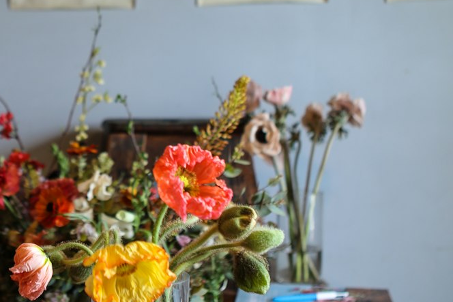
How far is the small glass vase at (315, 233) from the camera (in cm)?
184.3
